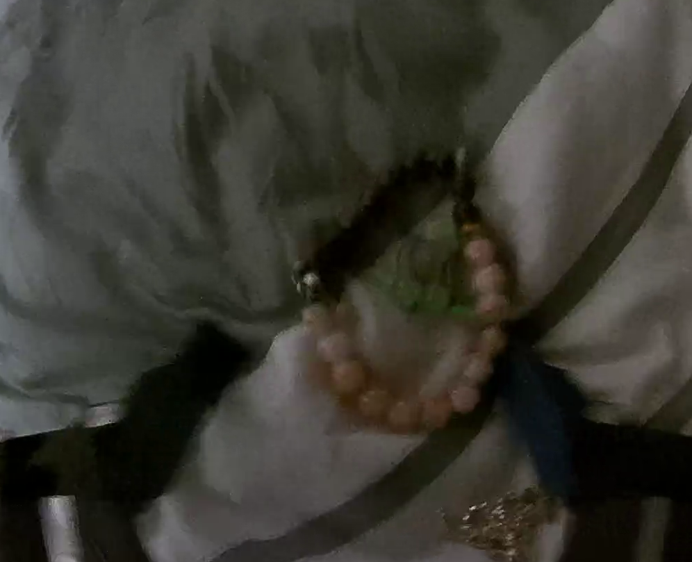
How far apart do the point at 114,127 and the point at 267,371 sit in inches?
4.22

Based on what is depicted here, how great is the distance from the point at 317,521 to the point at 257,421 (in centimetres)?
2.9

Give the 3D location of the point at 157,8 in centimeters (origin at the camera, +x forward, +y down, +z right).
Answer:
(16.2, -12.8, -9.4)

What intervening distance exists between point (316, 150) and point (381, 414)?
76 mm

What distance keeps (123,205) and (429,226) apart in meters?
0.095

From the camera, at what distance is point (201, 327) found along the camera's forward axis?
0.111 m

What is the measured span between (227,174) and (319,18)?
0.222 ft

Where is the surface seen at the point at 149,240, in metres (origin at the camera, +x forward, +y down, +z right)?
(0.119, -0.011, -0.060)

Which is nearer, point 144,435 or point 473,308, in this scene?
point 144,435

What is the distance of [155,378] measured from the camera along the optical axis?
94 millimetres

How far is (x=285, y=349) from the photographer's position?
0.350 ft

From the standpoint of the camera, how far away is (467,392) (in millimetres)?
99

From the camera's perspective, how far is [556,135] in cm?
11.1

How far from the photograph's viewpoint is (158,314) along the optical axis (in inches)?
4.41

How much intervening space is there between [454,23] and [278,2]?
6.9 centimetres

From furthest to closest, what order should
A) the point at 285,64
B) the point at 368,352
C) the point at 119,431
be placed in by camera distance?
the point at 285,64
the point at 368,352
the point at 119,431

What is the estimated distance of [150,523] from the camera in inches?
3.49

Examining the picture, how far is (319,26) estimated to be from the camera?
132 mm

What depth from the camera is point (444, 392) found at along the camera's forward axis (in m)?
0.100

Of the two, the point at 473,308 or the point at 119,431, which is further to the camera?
the point at 473,308

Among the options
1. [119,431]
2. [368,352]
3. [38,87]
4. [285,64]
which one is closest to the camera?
[119,431]

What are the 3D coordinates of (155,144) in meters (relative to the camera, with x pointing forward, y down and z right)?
(0.129, -0.044, -0.065)
